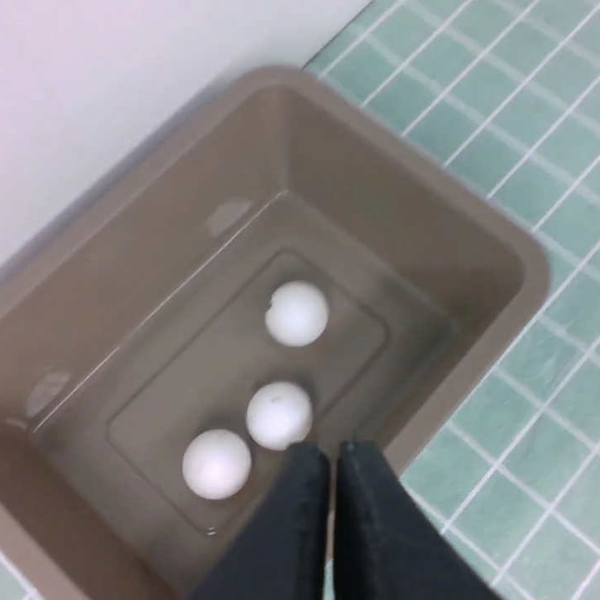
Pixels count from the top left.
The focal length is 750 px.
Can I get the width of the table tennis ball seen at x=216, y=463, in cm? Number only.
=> 3.9
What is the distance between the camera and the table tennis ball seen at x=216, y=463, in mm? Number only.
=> 427
